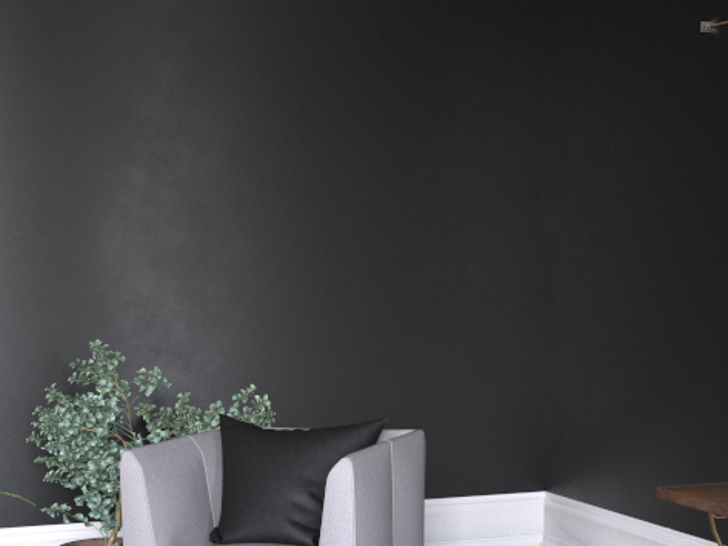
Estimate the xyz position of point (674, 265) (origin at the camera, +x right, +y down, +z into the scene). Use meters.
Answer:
(1.15, -0.02, 5.27)

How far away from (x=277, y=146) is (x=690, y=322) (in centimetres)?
188

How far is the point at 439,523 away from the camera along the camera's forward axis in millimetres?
6095

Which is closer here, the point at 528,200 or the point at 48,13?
the point at 48,13

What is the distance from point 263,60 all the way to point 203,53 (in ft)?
0.85

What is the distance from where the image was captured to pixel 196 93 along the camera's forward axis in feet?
19.0

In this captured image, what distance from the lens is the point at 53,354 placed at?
5.59 metres

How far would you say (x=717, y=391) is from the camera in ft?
16.4

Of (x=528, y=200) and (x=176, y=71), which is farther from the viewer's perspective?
(x=528, y=200)

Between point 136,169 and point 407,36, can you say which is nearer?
point 136,169

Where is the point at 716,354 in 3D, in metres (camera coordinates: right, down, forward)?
(1.25, 0.30, 5.00)

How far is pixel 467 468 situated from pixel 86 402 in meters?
2.07

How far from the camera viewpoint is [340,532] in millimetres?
3908

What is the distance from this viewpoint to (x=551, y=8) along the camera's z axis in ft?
20.4

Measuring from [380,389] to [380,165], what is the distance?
98 cm

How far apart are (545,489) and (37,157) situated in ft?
8.90

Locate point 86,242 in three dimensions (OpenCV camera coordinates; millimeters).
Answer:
(-1150, -131, 5640)

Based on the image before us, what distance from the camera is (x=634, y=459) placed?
18.2 feet

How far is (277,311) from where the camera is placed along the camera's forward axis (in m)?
5.90

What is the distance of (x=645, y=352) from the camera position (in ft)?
17.9

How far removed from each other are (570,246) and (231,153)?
4.97 ft
